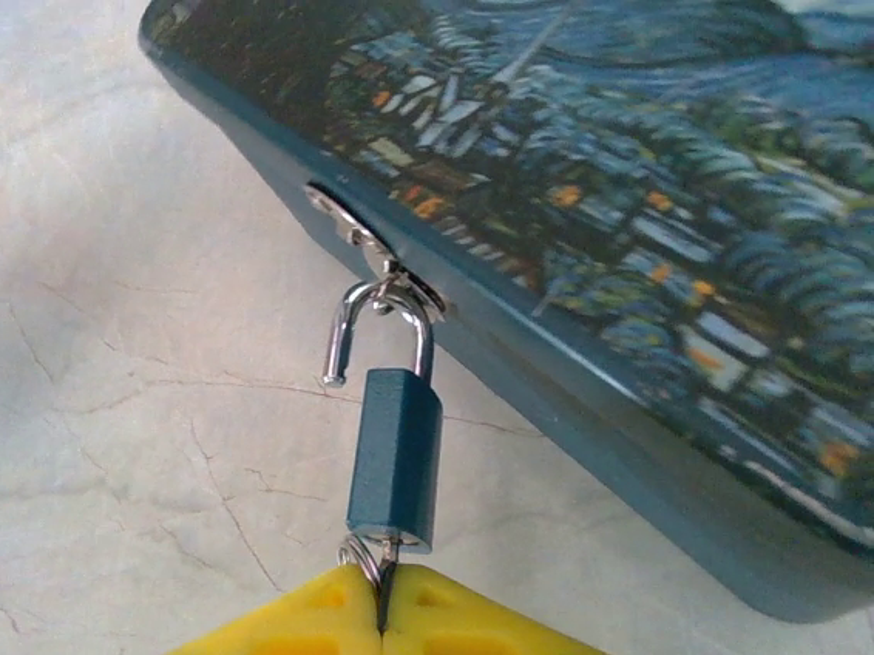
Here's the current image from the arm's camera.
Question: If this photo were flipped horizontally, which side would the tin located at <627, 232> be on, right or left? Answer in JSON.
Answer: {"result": "left"}

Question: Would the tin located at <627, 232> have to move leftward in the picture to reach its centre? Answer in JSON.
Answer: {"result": "yes"}

